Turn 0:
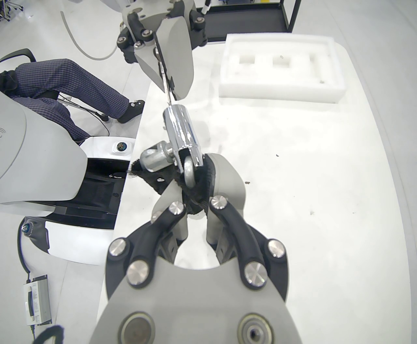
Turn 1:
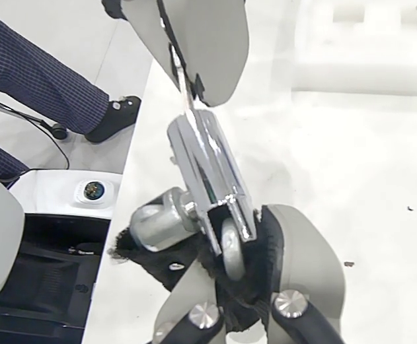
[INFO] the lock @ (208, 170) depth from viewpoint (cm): 10.9
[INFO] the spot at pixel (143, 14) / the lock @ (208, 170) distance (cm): 7.1
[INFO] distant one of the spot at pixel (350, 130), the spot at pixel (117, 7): spot at pixel (350, 130)
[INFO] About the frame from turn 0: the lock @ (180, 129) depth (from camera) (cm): 10.8
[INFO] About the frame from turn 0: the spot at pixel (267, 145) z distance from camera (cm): 35.7
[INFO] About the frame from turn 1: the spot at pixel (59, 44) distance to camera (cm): 178.5
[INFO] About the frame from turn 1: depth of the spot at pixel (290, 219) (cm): 10.9
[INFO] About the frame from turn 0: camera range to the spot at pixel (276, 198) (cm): 31.5
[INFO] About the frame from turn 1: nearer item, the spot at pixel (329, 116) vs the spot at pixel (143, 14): spot at pixel (143, 14)
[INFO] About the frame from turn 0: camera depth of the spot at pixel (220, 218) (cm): 8.3
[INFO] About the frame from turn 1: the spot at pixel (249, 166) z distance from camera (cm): 40.1
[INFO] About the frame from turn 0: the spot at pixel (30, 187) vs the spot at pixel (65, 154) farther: spot at pixel (65, 154)
